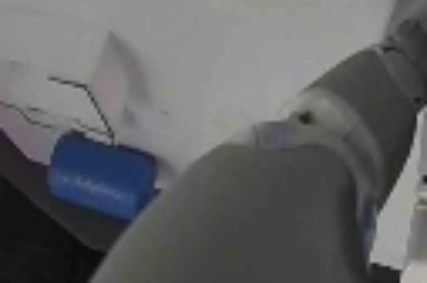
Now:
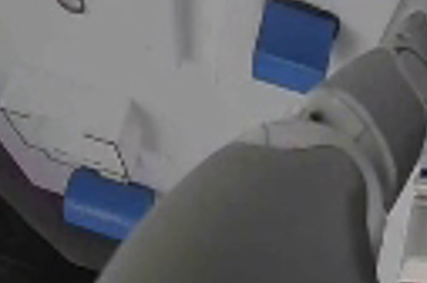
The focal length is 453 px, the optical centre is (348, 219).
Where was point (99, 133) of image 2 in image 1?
[65, 73]
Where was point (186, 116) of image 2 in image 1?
[176, 46]
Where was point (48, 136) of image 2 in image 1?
[21, 89]
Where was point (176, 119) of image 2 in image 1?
[165, 54]
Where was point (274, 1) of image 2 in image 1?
out of view
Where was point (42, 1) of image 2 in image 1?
out of view
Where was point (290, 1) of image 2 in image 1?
out of view
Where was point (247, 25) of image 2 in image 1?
out of view
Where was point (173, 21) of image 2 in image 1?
out of view
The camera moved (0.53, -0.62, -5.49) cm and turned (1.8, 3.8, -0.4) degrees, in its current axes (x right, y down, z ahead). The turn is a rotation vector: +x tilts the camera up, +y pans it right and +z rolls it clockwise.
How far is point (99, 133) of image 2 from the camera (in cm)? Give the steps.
Same point in image 1: (65, 73)
Lens distortion: too large to triangulate
Depth ≈ 18.8 cm
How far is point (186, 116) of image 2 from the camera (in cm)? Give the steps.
Same point in image 1: (176, 46)
Lens distortion: too large to triangulate
Depth ≈ 20.0 cm
